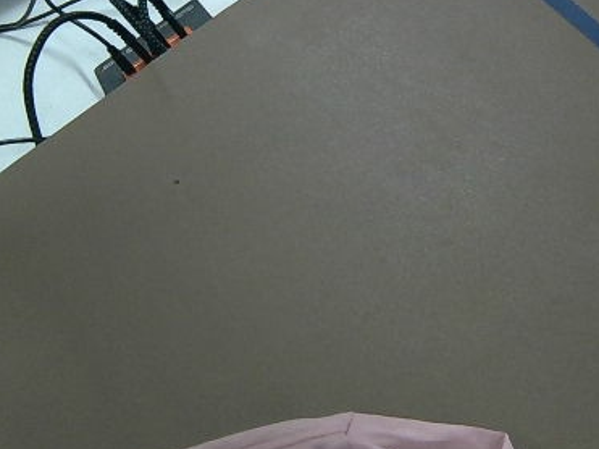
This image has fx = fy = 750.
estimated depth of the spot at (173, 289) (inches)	14.8
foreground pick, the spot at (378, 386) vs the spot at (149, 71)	spot at (378, 386)
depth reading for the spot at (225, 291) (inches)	14.5
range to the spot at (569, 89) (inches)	13.8
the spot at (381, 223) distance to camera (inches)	14.0
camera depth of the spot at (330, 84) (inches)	15.5
